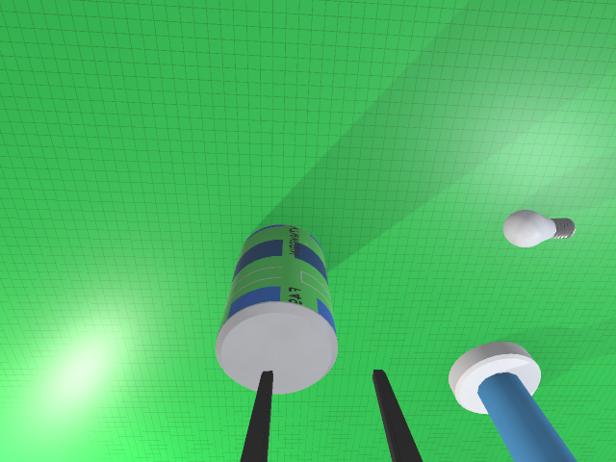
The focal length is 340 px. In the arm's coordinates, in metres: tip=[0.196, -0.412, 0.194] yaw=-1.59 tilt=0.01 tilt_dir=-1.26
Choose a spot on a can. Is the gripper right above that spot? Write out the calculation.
Can: pixel (278, 312)
Going straight down, the gripper lands at: (305, 197)
Error right in the image: about -0.019 m
Error up in the image: about -0.025 m
Image right, in the arm's axes = (cos(yaw), sin(yaw)) = (cos(-1.59), sin(-1.59)) = (-0.019, -1.000)
Image up, in the arm's axes = (-sin(yaw), cos(yaw)) = (1.000, -0.019)
Move = error right * image right + error up * image up = -0.019 * (-0.019, -1.000) + (-0.025) * (1.000, -0.019) = (-0.025, 0.019) m
New position = tip + move = (0.196, -0.412) + (-0.025, 0.019) = (0.171, -0.393) m
Length of the move = sqrt((-0.025)^2 + 0.019^2) = 0.031 m
Lined up (within 0.02 m)? 0.031 >= 0.02, so no
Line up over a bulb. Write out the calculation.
Bulb: pixel (535, 228)
Going straight down, the gripper lands at: (305, 197)
Error right in the image: about 0.177 m
Error up in the image: about -0.013 m
Image right, in the arm's axes = (cos(yaw), sin(yaw)) = (cos(-1.59), sin(-1.59)) = (-0.019, -1.000)
Image up, in the arm's axes = (-sin(yaw), cos(yaw)) = (1.000, -0.019)
Move = error right * image right + error up * image up = 0.177 * (-0.019, -1.000) + (-0.013) * (1.000, -0.019) = (-0.016, -0.177) m
New position = tip + move = (0.196, -0.412) + (-0.016, -0.177) = (0.180, -0.589) m
Length of the move = sqrt((-0.016)^2 + (-0.177)^2) = 0.178 m
Lined up before the move (within 0.02 m)? 0.178 >= 0.02, so no
